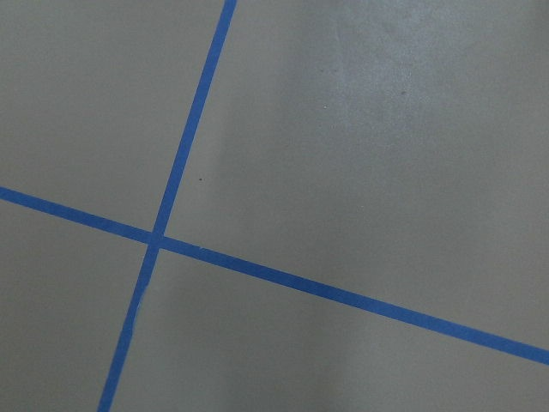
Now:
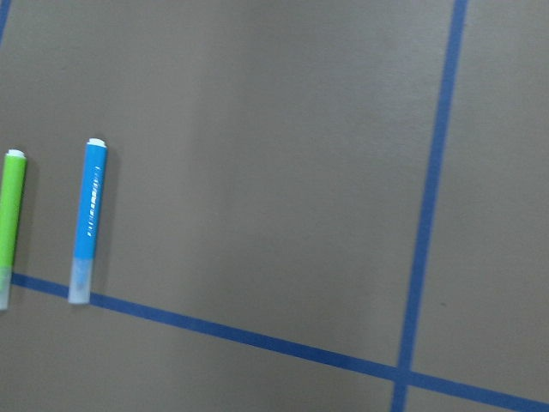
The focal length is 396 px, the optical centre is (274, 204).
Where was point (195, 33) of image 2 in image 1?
out of view
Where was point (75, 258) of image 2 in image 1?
out of view
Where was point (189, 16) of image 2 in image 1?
out of view
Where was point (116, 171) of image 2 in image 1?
out of view
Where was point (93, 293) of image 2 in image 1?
out of view
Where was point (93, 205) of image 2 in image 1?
out of view
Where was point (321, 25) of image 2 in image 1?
out of view
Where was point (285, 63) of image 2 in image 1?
out of view
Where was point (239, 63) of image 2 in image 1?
out of view
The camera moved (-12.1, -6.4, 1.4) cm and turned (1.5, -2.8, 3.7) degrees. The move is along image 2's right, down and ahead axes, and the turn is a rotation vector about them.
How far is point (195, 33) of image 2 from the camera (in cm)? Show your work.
Match in image 1: out of view, so can't triangulate
Depth: about 34.6 cm
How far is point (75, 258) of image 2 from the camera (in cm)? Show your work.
Match in image 1: out of view, so can't triangulate
Depth: about 34.2 cm
